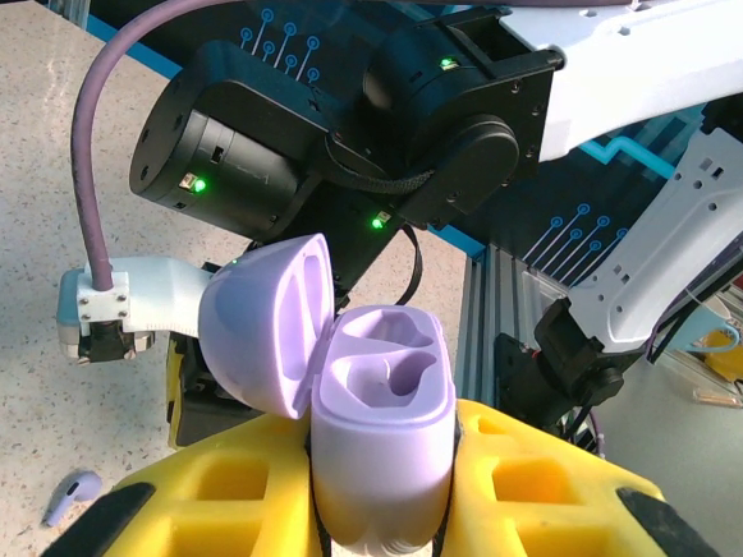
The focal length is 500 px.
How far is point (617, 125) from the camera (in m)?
0.24
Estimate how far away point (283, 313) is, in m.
0.07
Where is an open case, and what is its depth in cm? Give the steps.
Location: (385, 391)
Edge pixels: (252, 250), (446, 510)
Span in the image = √((446 − 252)² + (510 − 250)²) = 324 px
True span ≈ 5.0 cm
Distance from the camera = focal length × true span ÷ span in the image = 500 × 5.0 ÷ 324 = 7.7 cm
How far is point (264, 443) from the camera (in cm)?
7.3
